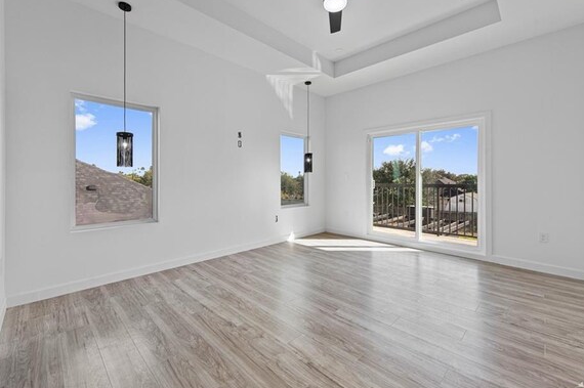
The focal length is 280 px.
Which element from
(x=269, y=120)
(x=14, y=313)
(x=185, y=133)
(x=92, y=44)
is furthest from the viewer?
(x=269, y=120)

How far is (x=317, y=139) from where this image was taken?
577 cm

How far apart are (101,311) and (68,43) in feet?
8.61

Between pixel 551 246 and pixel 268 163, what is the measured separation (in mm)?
3946

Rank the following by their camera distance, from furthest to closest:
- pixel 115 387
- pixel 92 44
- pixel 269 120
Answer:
1. pixel 269 120
2. pixel 92 44
3. pixel 115 387

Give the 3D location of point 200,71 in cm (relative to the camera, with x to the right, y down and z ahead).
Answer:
(-127, -170, 381)

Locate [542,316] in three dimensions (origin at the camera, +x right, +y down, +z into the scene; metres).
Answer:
(2.08, 1.02, 2.39)

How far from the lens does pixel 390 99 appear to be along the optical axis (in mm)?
4819

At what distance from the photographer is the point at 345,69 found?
15.1 feet

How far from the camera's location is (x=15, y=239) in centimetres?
250

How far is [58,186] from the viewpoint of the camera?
2.73m

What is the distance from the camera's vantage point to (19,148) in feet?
8.21

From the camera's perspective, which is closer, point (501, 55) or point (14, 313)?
point (14, 313)

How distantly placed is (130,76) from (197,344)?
295 cm

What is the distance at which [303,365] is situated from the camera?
5.80 ft

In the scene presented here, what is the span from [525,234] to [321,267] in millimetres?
2602

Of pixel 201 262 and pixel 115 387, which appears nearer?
pixel 115 387

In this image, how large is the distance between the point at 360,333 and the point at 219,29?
3459mm

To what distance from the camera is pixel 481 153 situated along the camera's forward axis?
4.00 metres

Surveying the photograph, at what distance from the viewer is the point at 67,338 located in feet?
6.70

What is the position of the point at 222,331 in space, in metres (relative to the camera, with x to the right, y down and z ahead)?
(-0.53, 1.04, 2.16)

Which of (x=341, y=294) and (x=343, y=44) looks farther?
(x=343, y=44)

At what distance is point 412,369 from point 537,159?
323 centimetres
